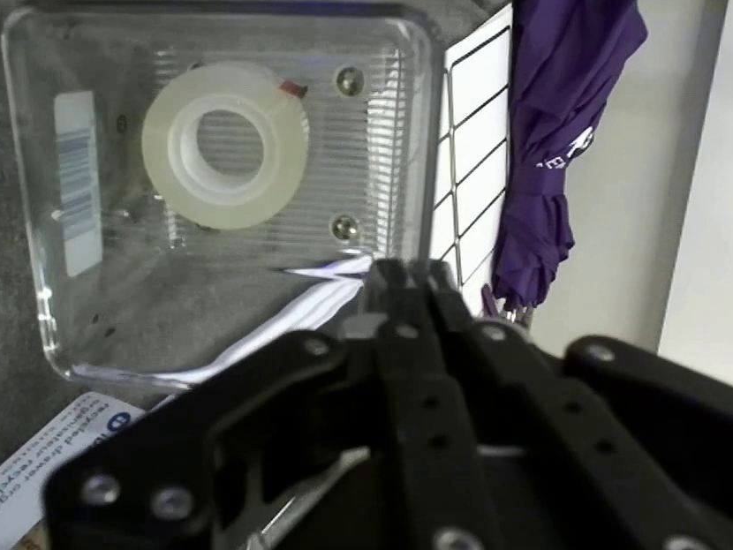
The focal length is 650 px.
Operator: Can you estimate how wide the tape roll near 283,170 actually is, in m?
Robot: 0.061 m
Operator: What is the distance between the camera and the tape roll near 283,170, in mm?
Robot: 237 mm
